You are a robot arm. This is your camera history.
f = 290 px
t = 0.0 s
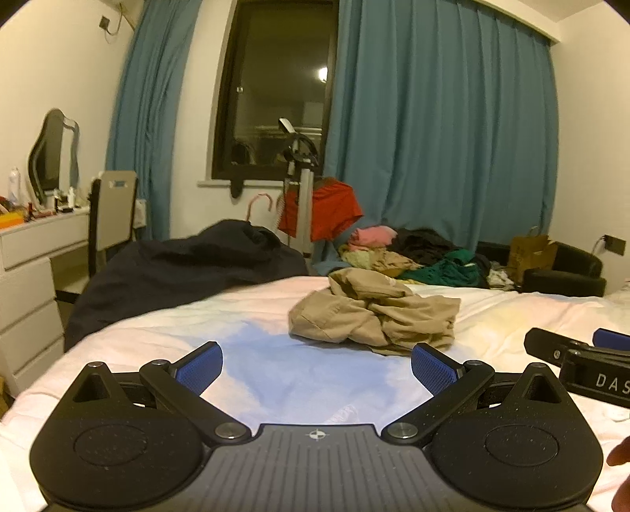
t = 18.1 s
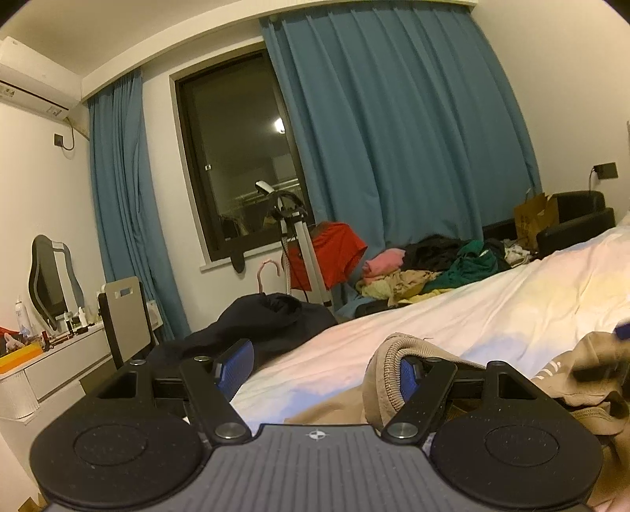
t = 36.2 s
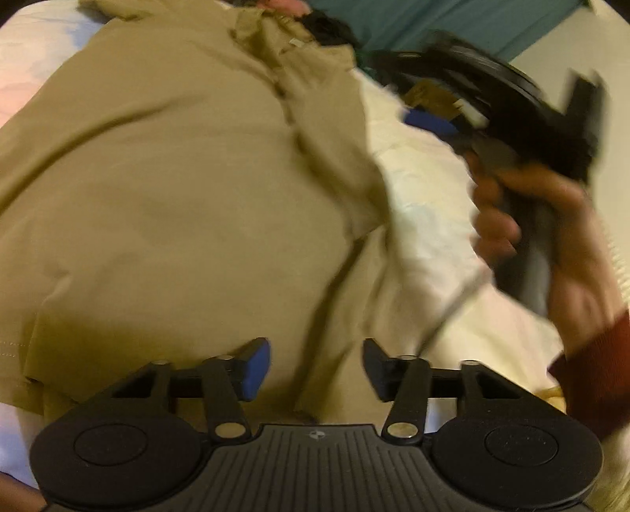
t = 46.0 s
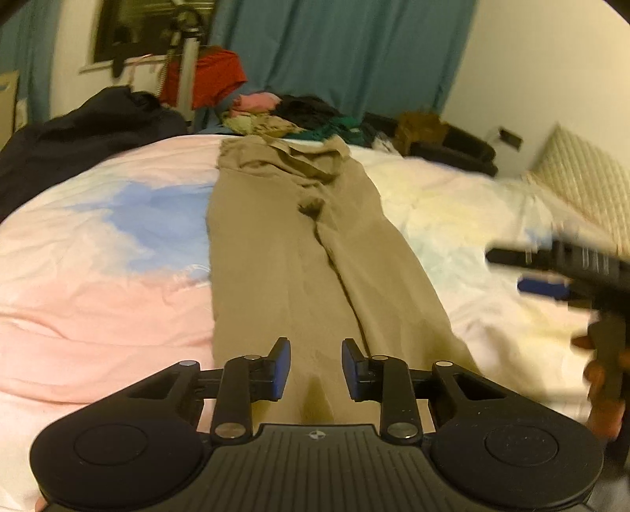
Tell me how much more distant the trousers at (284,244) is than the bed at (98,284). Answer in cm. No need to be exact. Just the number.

11

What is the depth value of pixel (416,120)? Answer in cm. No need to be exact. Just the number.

153

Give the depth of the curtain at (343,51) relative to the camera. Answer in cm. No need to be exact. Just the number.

134

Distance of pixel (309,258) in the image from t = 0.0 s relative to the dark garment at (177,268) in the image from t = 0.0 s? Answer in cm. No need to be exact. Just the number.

88

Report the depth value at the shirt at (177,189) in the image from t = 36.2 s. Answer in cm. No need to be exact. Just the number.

16

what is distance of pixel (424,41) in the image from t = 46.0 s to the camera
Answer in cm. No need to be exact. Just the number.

139

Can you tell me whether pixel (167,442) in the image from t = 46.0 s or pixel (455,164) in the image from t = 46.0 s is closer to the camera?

pixel (167,442) in the image from t = 46.0 s

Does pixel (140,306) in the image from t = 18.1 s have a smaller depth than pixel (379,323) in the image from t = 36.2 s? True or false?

false

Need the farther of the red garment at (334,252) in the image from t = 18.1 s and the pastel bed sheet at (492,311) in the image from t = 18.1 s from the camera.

red garment

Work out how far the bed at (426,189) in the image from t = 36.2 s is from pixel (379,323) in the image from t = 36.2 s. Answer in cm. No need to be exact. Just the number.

35

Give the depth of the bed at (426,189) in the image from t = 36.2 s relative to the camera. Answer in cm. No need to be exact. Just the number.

48

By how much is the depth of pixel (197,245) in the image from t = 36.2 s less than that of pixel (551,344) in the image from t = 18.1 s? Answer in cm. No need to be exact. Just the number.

18

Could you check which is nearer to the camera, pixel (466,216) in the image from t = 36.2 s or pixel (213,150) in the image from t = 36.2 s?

pixel (213,150) in the image from t = 36.2 s

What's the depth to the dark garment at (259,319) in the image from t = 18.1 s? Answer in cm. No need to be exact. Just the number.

54

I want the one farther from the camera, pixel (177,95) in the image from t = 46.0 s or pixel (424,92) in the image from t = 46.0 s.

pixel (424,92) in the image from t = 46.0 s

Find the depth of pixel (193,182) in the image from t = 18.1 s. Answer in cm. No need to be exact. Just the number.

174

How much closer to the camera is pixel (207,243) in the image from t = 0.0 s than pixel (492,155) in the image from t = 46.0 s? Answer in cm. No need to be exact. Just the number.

92

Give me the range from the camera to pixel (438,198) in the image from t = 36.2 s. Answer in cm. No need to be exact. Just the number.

50

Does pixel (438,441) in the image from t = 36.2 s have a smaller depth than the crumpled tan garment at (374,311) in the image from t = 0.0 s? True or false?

true

